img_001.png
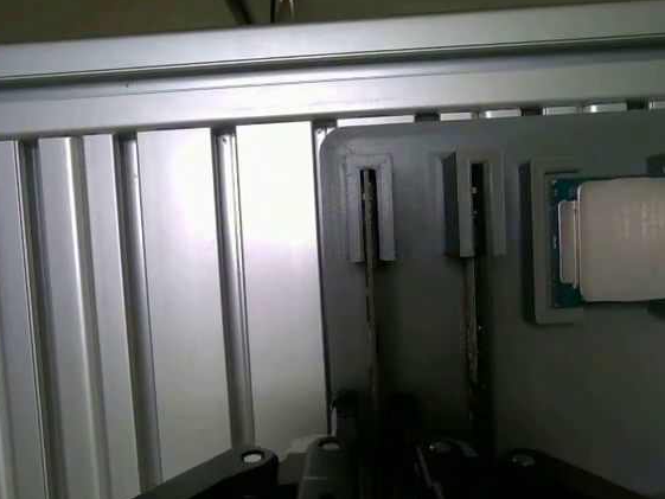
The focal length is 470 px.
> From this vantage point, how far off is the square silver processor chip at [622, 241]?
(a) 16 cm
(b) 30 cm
a
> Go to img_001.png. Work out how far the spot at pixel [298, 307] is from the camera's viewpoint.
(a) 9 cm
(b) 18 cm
b
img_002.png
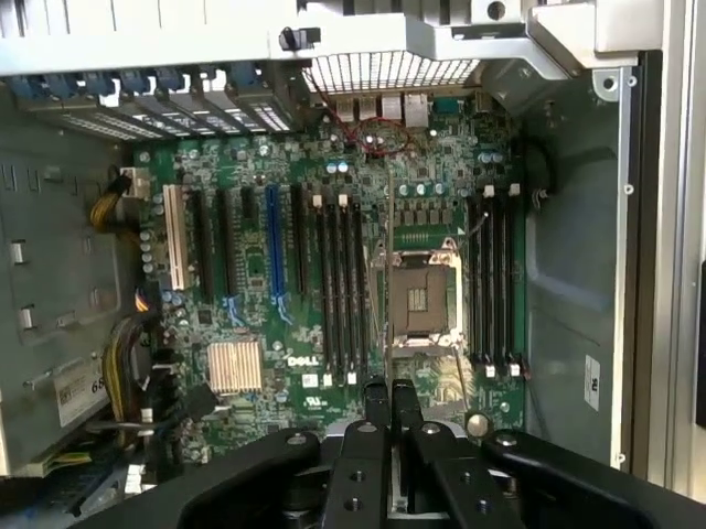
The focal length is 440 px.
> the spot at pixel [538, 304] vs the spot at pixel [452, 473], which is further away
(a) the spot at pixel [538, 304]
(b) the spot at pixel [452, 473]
a
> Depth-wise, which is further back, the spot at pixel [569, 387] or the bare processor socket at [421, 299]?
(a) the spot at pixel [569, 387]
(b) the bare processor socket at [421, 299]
b
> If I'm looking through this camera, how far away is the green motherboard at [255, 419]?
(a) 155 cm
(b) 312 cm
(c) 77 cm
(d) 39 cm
d
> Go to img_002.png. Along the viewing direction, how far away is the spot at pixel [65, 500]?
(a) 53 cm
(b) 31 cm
b
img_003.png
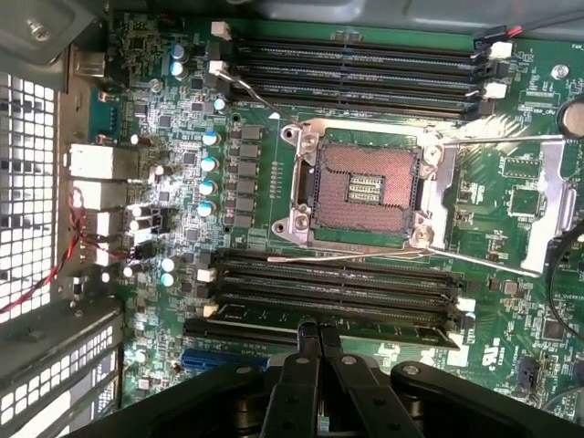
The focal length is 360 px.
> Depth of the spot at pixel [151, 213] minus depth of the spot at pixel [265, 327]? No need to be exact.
3 cm
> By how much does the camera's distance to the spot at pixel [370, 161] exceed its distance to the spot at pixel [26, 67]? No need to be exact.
5 cm
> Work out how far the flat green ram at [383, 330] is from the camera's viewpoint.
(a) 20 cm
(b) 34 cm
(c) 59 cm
a
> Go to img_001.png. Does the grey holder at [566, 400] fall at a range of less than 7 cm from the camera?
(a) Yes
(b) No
b
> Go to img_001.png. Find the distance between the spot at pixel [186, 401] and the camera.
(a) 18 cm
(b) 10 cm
a
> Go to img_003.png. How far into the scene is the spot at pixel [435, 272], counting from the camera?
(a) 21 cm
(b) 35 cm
a
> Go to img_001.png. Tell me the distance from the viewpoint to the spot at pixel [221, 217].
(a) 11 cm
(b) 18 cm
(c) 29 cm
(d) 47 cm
b
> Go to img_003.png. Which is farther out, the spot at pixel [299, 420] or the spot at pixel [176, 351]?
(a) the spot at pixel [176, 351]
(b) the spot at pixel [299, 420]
a
